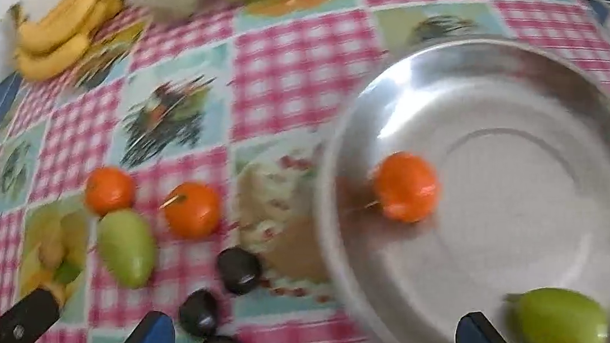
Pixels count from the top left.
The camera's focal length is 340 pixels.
(1) Relative to where the steel bowl located at (554, 193) is in the frame, is the smooth green oval fruit located at (564, 324) up or down?
(1) up (2) down
Solution: 2
(2) In the photo, is the smooth green oval fruit located at (564, 324) right or left of the orange located at (405, 183)?
(1) right (2) left
Solution: 1
(3) To get to the steel bowl located at (554, 193), must the orange located at (405, 183) move right or left in the picture?
(1) right (2) left
Solution: 1
